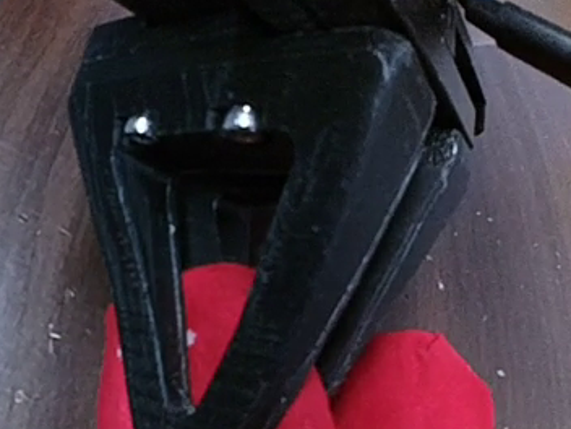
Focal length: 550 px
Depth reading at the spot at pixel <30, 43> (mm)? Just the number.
162
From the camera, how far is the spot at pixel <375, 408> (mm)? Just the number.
117
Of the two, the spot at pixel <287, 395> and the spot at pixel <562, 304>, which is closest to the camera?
spot at pixel <287, 395>
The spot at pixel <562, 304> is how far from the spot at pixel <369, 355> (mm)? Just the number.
112
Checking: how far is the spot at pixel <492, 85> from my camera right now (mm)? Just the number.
261
